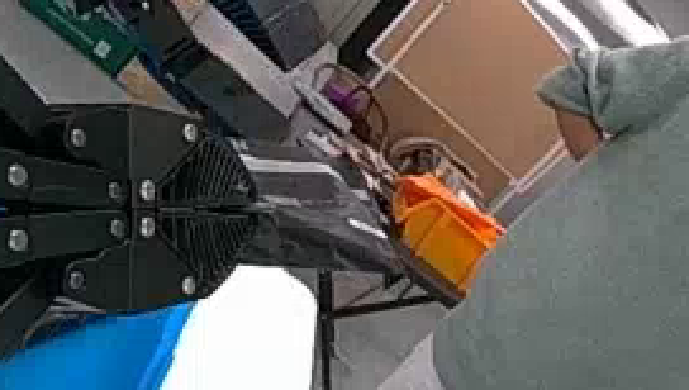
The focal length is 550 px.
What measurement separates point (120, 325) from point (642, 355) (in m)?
0.594

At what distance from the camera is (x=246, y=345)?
26.13 inches

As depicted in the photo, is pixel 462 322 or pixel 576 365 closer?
pixel 576 365

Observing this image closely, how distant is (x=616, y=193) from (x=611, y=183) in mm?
21

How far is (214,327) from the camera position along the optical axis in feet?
2.135

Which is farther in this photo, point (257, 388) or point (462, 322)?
point (462, 322)

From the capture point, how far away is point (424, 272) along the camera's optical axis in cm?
141.8

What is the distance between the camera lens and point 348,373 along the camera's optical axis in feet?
7.334

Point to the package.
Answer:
(322, 208)

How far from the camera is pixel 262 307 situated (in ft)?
2.461

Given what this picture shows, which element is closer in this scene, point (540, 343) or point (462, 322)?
point (540, 343)

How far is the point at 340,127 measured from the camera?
6.169 feet

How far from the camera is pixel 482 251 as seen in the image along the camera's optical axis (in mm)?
1419

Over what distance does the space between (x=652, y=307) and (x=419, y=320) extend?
2.573 metres

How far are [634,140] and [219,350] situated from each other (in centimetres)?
61.7

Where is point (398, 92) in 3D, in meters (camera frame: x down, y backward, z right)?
(-0.696, -3.736, 0.380)

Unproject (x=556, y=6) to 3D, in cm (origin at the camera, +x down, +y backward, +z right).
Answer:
(-156.1, -434.3, 174.1)

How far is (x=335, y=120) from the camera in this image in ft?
6.241
